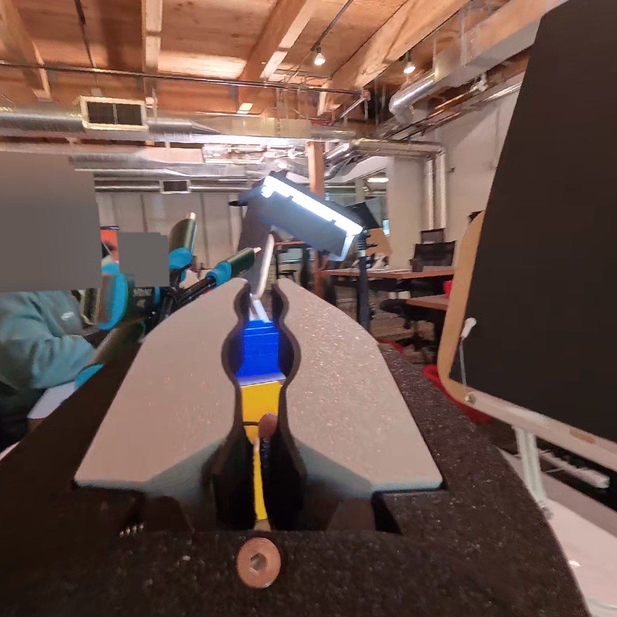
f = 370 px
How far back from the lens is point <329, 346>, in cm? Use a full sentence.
Point <329, 346> sits 9.6 cm from the camera.
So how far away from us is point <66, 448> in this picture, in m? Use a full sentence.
In camera coordinates, point <66, 448> has a depth of 0.063 m.
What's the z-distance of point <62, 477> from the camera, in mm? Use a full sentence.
Point <62, 477> has a depth from the camera of 59 mm.
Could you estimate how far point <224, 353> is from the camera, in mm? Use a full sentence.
Looking through the camera, point <224, 353> is about 90 mm away.
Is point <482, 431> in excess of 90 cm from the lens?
Yes.
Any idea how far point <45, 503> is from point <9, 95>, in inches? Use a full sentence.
The actual distance between point <45, 503> and point <9, 95> is close to 233.9 in.
